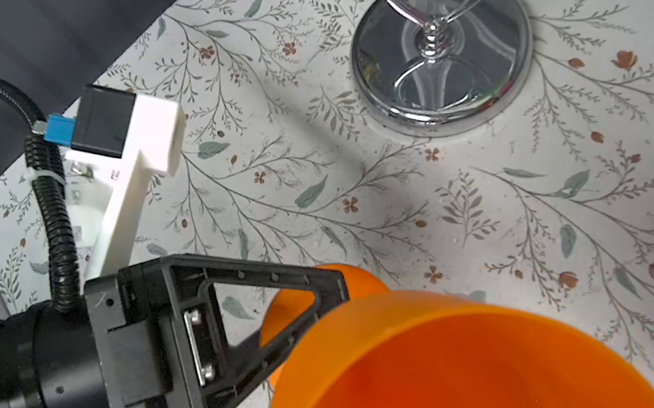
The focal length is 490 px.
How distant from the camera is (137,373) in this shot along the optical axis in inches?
6.92

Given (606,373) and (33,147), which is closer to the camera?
(606,373)

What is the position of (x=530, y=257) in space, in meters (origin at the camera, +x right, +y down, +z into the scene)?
(0.142, 0.036, 0.373)

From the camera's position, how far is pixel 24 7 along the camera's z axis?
0.470m

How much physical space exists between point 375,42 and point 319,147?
9.7cm

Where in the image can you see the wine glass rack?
[439,47]

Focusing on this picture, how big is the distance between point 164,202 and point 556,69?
351mm

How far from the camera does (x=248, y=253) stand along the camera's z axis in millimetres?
420

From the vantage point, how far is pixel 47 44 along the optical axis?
1.672ft

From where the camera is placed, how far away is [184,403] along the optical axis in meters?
0.184

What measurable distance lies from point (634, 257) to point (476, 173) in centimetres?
11.5

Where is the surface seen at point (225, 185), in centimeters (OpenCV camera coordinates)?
(-9.6, -1.6, 44.7)

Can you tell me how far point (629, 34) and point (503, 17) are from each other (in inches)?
3.70

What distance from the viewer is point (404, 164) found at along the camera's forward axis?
417mm

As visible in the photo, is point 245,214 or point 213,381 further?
point 245,214

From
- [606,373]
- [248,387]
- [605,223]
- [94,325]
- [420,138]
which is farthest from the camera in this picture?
[420,138]

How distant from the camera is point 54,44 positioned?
20.27 inches

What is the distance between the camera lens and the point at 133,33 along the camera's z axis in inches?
22.66
